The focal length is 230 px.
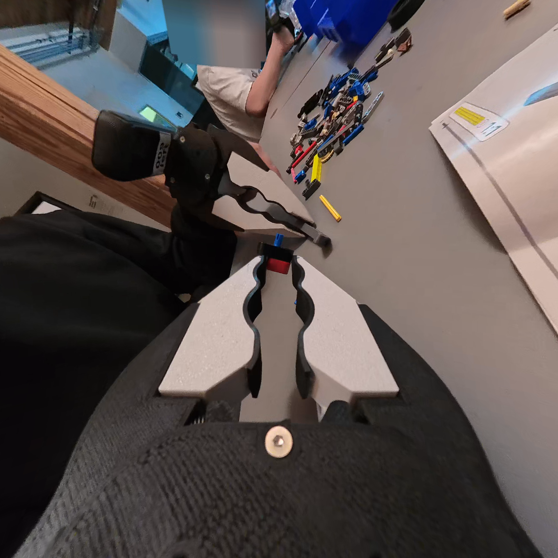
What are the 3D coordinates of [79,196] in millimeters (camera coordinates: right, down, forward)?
(-2584, -1073, 3027)

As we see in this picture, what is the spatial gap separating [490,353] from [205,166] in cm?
25.0

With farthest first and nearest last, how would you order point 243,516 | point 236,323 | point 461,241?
1. point 461,241
2. point 236,323
3. point 243,516

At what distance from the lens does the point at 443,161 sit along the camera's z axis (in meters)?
0.148

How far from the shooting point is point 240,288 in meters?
0.102

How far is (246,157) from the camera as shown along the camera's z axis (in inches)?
8.67

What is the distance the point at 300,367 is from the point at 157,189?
0.921 meters

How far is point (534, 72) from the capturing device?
0.109 m

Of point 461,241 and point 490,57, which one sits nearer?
point 461,241

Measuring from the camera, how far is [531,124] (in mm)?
92

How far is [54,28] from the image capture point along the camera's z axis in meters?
3.331

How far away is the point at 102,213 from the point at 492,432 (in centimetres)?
407.4

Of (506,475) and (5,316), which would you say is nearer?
(506,475)

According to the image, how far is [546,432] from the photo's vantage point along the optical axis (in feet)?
0.237

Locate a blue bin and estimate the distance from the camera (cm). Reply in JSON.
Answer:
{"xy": [347, 18], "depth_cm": 32.4}

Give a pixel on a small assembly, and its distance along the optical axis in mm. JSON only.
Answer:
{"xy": [277, 263], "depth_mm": 150}

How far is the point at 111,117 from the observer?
156 millimetres

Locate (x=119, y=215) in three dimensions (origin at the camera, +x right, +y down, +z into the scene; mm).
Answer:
(-2206, -880, 3228)

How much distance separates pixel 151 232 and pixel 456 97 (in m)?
0.479
